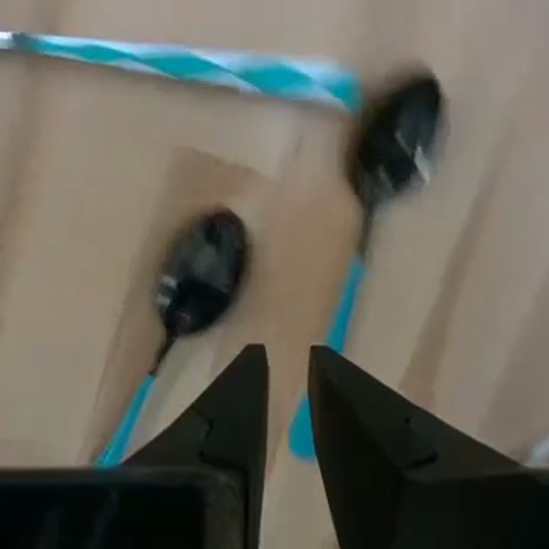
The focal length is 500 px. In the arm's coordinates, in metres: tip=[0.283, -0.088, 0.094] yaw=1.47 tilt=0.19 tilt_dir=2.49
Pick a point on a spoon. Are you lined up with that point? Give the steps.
Spoon: at (203, 267)
Going straight down, the gripper lands at: (244, 281)
Gap right in the image ≈ -0.017 m
Gap up in the image ≈ 0.007 m
Image right, in the arm's axes = (cos(yaw), sin(yaw)) = (cos(1.47), sin(1.47)) = (0.101, 0.995)
Image up, in the arm's axes = (-sin(yaw), cos(yaw)) = (-0.995, 0.101)
Move = gap right * image right + gap up * image up = -0.017 * (0.101, 0.995) + 0.007 * (-0.995, 0.101) = (-0.009, -0.016) m
Target = tip + move = (0.283, -0.088) + (-0.009, -0.016) = (0.274, -0.104) m
Distance to move = sqrt((-0.009)^2 + (-0.016)^2) = 0.018 m
Lined up (within 0.02 m)? 0.018 < 0.02, so yes
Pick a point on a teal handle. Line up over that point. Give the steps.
Teal handle: at (136, 406)
Going straight down, the gripper lands at: (244, 281)
Gap right in the image ≈ -0.048 m
Gap up in the image ≈ -0.056 m
Image right, in the arm's axes = (cos(yaw), sin(yaw)) = (cos(1.47), sin(1.47)) = (0.101, 0.995)
Image up, in the arm's axes = (-sin(yaw), cos(yaw)) = (-0.995, 0.101)
Move = gap right * image right + gap up * image up = -0.048 * (0.101, 0.995) + (-0.056) * (-0.995, 0.101) = (0.051, -0.053) m
Target = tip + move = (0.283, -0.088) + (0.051, -0.053) = (0.334, -0.141) m
Distance to move = sqrt(0.051^2 + (-0.053)^2) = 0.074 m
Lined up before the move (within 0.02 m)? 0.074 >= 0.02, so no
